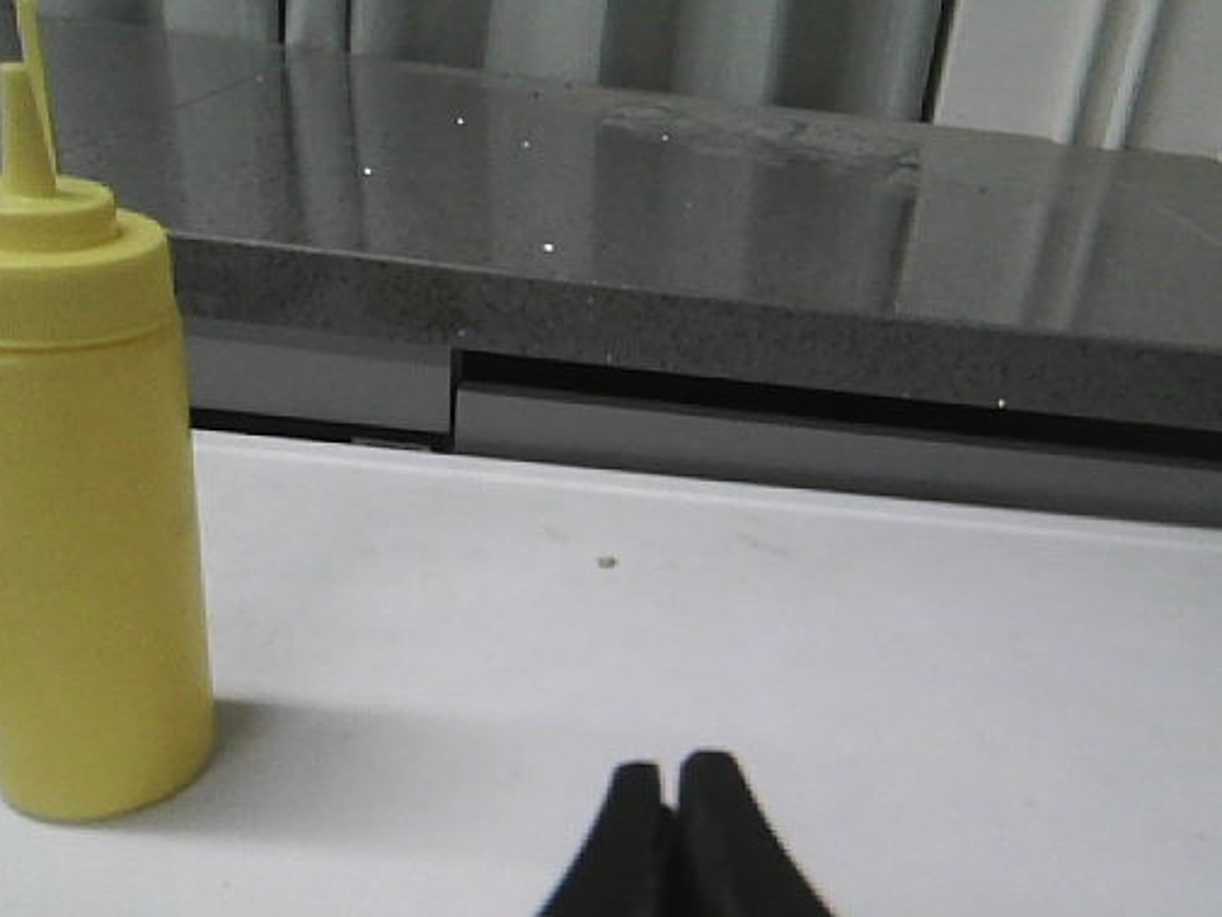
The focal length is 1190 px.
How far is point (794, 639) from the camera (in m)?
0.47
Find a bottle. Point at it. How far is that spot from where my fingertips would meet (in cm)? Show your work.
Where the fingertips would meet: at (703, 851), depth ≈ 11.7 cm
Bottle: at (42, 320), depth ≈ 27.8 cm
Ahead = object depth − fingertip depth = 27.8 − 11.7 = 16.1 cm
Right of the fingertips ≈ -14.9 cm
Down from the fingertips ≈ -7.9 cm
Total distance = √(ahead² + right² + down²) = √(16.1² + (-14.9)² + (-7.9)²) = 23.3 cm
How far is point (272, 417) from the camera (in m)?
0.59
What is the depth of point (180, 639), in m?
0.34
